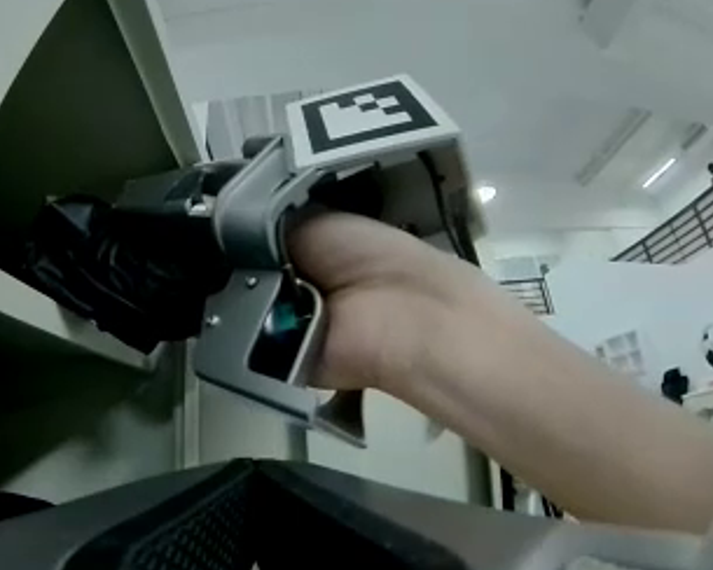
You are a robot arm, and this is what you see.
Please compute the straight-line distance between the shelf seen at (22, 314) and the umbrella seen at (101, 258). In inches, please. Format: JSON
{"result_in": 2.4}
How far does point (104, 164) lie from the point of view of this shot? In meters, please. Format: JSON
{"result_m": 0.299}
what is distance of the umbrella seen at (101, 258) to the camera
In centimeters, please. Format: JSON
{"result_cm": 16.9}
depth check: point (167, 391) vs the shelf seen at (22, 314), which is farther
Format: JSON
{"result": "point (167, 391)"}
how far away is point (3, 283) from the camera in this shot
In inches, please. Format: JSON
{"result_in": 4.2}
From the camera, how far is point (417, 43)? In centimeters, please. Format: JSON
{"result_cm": 110.3}
